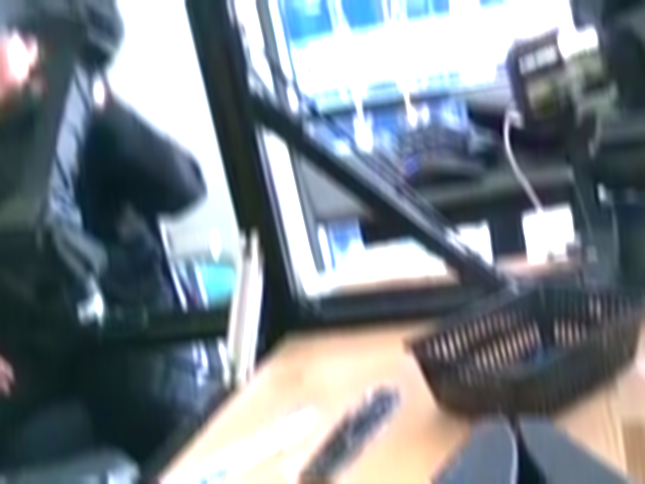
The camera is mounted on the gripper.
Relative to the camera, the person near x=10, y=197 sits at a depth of 846 mm.
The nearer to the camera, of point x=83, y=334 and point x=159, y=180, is point x=83, y=334.
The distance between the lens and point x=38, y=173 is 841 mm.
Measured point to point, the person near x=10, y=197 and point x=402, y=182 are 451 mm apart.
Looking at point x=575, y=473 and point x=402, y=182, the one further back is point x=402, y=182.
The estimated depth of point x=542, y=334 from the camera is 616 mm.
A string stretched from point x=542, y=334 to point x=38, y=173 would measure 533 mm.
